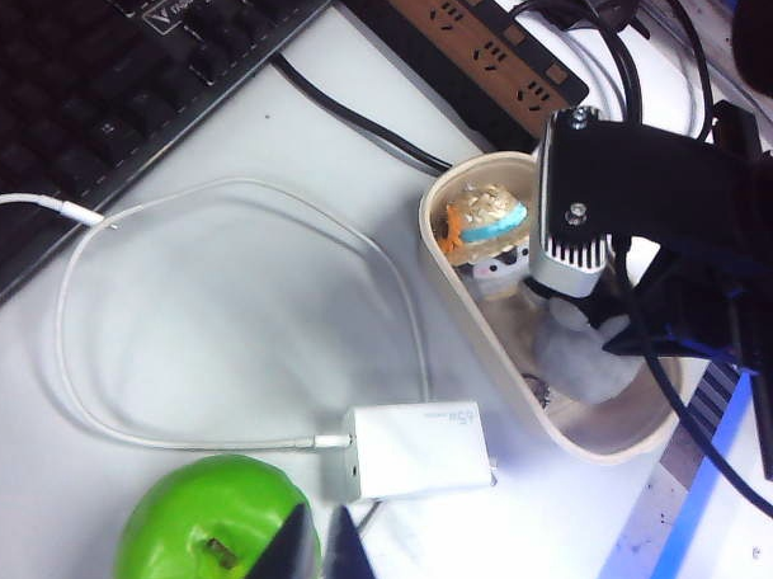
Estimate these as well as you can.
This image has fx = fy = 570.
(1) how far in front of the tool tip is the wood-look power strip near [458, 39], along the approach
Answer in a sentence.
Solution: Only counting the approach direction, the wood-look power strip near [458, 39] is forward of the fingertip plane by 37.3 cm.
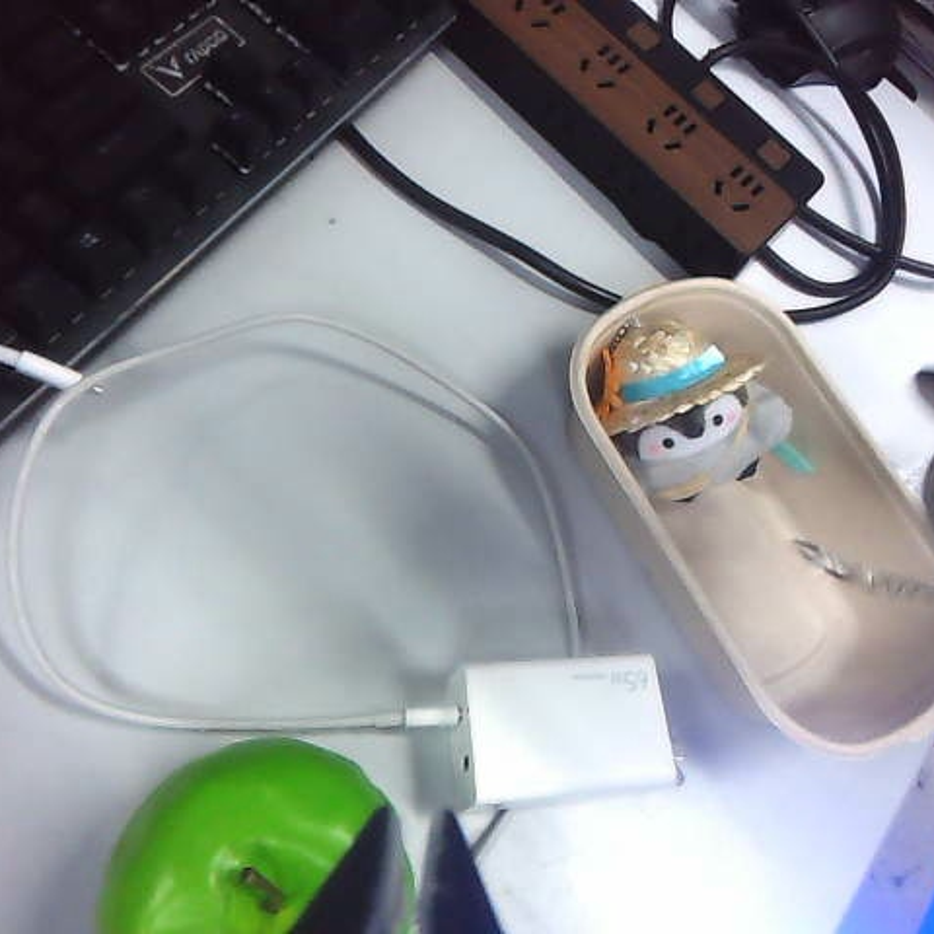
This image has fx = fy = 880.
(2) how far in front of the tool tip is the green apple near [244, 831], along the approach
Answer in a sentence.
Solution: Only counting the approach direction, the green apple near [244, 831] is forward of the fingertip plane by 7.8 cm.
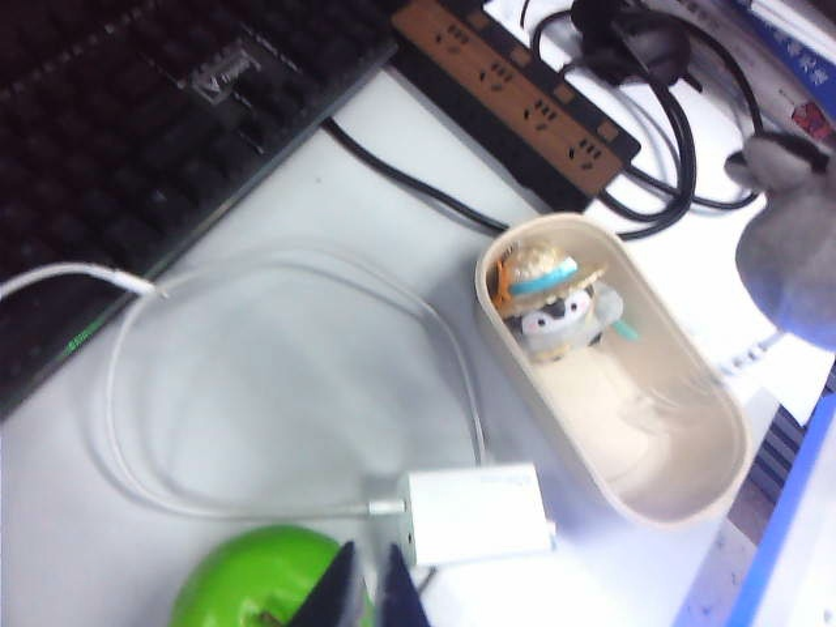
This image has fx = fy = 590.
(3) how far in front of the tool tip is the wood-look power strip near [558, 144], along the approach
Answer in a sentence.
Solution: Only counting the approach direction, the wood-look power strip near [558, 144] is forward of the fingertip plane by 35.4 cm.
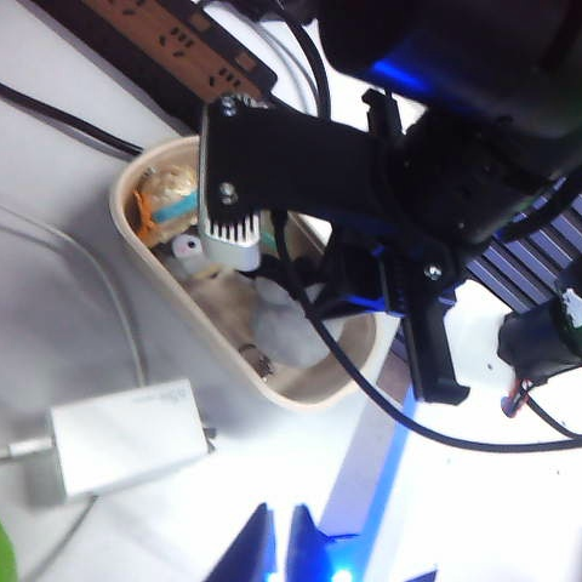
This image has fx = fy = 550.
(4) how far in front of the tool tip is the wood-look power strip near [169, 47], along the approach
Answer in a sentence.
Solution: Only counting the approach direction, the wood-look power strip near [169, 47] is forward of the fingertip plane by 35.7 cm.
